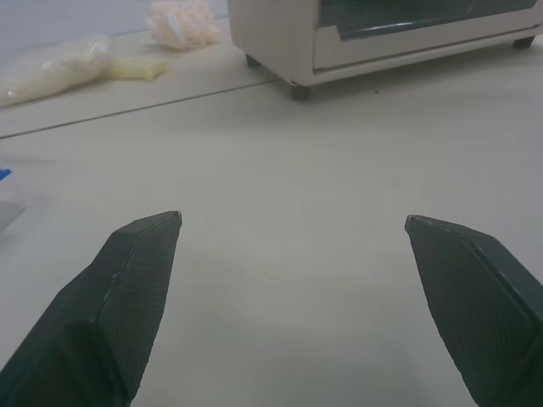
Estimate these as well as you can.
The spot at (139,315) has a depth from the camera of 7.0 cm.
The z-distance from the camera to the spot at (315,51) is 24.0 cm.
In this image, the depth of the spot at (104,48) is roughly 35.5 cm.
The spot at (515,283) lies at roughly 6.1 cm from the camera.
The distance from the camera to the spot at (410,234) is 9.6 cm.
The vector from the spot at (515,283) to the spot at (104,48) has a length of 41.2 cm.
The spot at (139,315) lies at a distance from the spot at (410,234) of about 7.4 cm.
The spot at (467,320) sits 7.0 cm from the camera.
